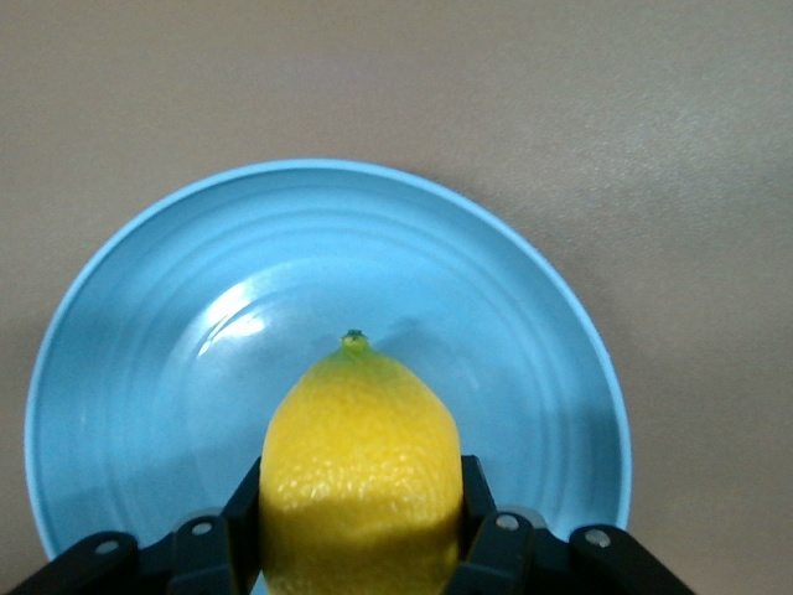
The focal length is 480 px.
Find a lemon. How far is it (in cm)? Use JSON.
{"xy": [362, 476], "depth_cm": 11.1}
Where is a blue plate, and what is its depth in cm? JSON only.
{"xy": [188, 327], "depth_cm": 17.2}
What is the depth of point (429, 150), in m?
0.168
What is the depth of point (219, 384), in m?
0.176
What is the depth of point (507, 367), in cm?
16.3
